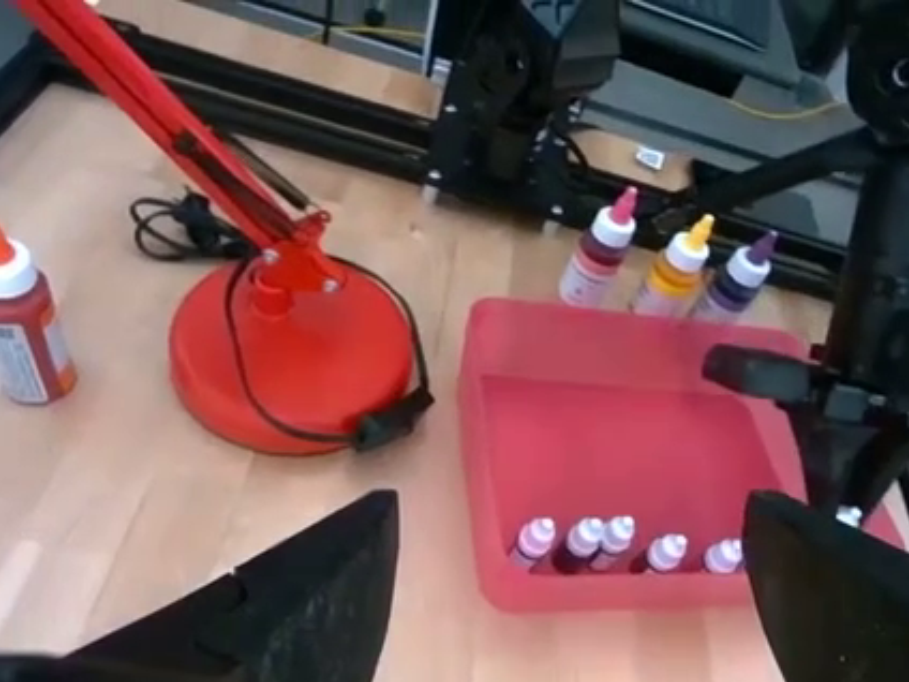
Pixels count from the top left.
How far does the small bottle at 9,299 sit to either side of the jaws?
Approximately 24.2 cm to the left.
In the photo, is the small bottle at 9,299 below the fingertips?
No.
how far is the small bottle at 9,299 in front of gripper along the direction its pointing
That'd be 22.2 cm.
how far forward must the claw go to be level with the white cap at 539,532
Still 23.2 cm.
